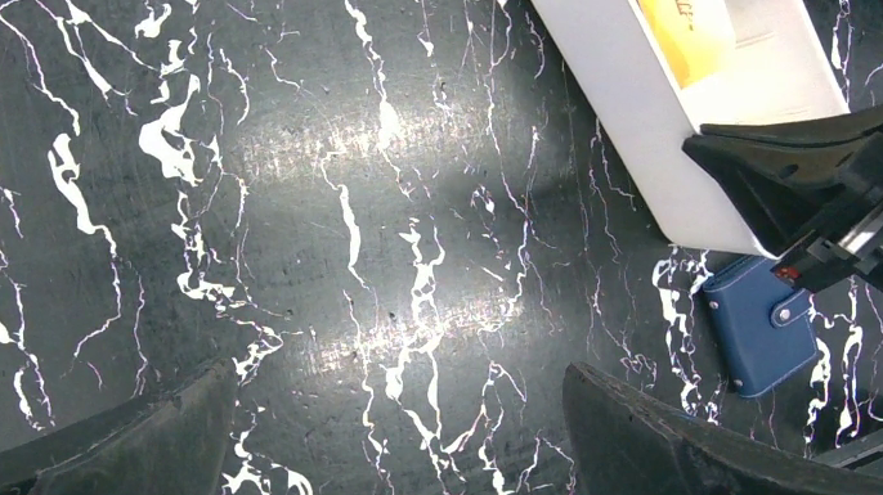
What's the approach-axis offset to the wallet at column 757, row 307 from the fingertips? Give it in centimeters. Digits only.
19
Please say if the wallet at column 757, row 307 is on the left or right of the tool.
right
